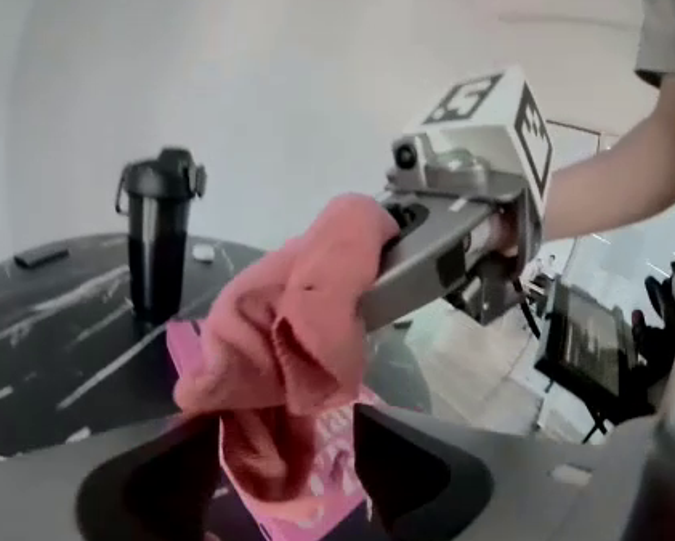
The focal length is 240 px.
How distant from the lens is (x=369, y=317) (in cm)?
12.4

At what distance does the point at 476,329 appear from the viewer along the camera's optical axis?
258.6 cm

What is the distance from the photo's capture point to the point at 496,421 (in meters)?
1.243

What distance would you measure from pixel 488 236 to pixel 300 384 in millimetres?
139

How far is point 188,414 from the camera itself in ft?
0.167

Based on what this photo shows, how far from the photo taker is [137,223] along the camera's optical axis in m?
0.217

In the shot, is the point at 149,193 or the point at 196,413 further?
the point at 149,193

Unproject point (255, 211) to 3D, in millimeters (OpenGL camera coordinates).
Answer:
(-312, 237, -896)

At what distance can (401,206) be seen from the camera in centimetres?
16.5

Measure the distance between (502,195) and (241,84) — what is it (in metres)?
0.931

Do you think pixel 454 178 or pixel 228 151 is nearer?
pixel 454 178

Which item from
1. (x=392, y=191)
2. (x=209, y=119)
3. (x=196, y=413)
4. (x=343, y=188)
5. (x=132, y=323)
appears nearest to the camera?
(x=196, y=413)

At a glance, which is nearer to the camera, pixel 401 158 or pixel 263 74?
pixel 401 158

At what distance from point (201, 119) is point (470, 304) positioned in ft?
2.991

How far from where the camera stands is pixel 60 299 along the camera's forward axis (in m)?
0.204

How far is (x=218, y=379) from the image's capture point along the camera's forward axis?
0.291 feet

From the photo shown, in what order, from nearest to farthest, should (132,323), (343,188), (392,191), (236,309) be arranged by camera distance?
(236,309), (392,191), (132,323), (343,188)

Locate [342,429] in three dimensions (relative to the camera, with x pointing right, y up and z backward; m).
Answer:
(0.009, -0.138, -0.188)

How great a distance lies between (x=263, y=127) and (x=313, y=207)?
0.384 metres

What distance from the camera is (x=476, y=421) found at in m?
1.200

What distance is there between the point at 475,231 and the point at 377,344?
0.966 ft

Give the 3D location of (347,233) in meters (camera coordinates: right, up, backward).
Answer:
(0.005, 0.018, -0.117)

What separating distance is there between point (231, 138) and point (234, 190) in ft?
0.611
